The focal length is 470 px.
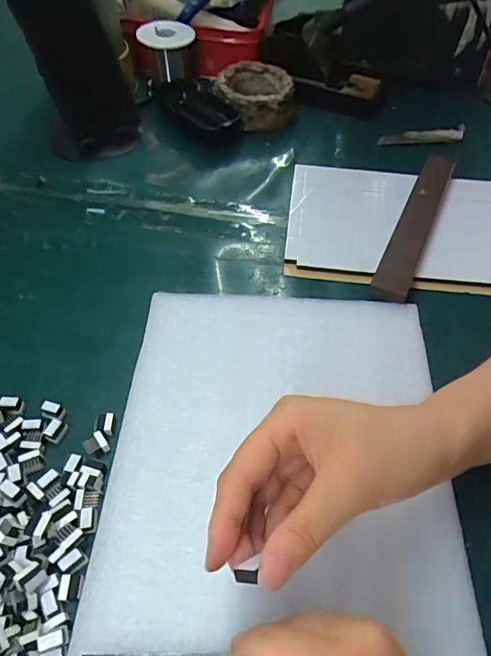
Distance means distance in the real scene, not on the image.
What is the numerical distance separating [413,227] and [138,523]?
32.3 centimetres

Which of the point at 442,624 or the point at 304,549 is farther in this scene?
the point at 442,624

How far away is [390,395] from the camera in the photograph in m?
0.324

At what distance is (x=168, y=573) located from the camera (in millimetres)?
253

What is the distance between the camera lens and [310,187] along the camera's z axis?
0.468 metres

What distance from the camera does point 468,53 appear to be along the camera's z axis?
575 millimetres

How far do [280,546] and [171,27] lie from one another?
55.4cm

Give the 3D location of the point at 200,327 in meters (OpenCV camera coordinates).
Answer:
(-0.032, 0.001, 0.356)

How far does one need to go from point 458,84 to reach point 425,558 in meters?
0.581

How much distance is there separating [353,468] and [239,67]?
0.505 m

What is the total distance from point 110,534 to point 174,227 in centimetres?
27.6

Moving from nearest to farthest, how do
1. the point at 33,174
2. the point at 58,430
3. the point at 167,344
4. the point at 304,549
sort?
the point at 304,549 → the point at 58,430 → the point at 167,344 → the point at 33,174

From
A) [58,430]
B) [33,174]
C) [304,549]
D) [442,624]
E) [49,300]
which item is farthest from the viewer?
[33,174]

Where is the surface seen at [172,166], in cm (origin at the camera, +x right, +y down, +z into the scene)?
(-7.4, -16.6, 50.6)

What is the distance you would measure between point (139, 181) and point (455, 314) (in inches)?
12.94

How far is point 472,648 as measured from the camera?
0.735 ft

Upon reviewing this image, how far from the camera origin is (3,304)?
389 mm

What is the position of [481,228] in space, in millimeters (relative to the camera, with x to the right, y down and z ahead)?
(228, -95, 440)

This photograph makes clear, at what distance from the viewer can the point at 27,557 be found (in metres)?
0.261

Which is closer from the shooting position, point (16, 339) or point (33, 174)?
point (16, 339)

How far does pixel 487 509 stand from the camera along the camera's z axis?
0.932 ft

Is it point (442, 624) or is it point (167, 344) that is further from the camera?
point (167, 344)

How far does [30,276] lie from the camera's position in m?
0.406
